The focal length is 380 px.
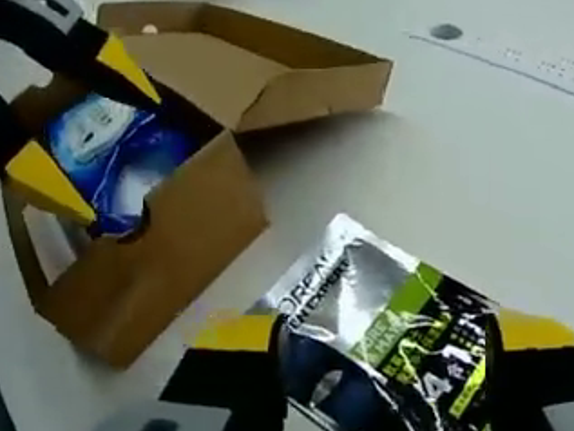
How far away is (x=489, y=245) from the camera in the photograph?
0.22m

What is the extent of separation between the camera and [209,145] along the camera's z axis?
20.4 centimetres

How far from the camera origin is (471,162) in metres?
0.27

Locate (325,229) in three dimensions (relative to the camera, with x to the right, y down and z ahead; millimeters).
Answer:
(26, 9, 265)

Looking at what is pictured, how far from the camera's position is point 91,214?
6.50 inches

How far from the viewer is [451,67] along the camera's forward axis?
341 millimetres

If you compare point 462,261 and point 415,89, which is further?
point 415,89

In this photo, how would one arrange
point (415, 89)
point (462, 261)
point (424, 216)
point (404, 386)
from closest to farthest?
point (404, 386)
point (462, 261)
point (424, 216)
point (415, 89)

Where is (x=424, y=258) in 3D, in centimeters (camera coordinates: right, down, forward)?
(8.6, 2.9, 23.3)

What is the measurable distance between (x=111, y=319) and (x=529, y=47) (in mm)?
472

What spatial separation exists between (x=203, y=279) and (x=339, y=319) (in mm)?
92

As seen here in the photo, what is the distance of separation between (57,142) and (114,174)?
162 mm

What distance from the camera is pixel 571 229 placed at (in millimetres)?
211

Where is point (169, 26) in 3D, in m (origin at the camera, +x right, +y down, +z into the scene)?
(-0.161, -0.226, 0.426)

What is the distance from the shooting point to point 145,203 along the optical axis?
7.53 inches

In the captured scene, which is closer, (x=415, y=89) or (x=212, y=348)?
(x=212, y=348)

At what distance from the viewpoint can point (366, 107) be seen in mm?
292

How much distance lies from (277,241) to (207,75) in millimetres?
149

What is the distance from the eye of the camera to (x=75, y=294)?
181 mm

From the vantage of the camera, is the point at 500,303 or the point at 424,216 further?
the point at 424,216

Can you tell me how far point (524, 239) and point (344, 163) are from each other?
0.15 meters

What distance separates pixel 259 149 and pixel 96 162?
0.15m

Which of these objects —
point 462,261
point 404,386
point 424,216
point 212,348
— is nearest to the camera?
point 212,348
